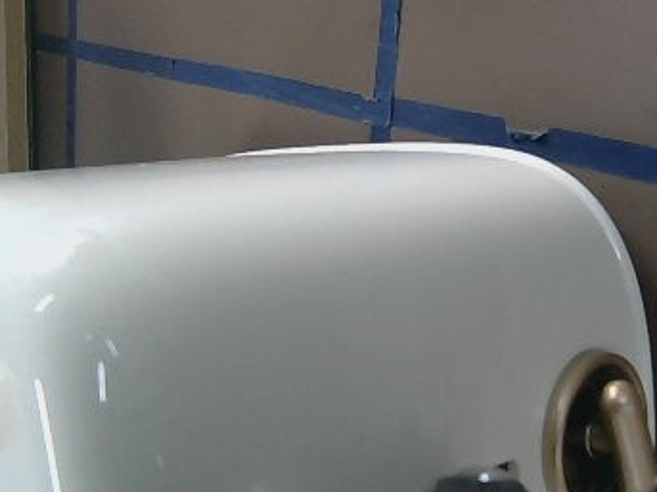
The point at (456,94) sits 11.1 inches from the camera.
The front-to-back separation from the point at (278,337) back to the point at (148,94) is 10.8 inches.
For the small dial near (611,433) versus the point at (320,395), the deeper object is the small dial near (611,433).
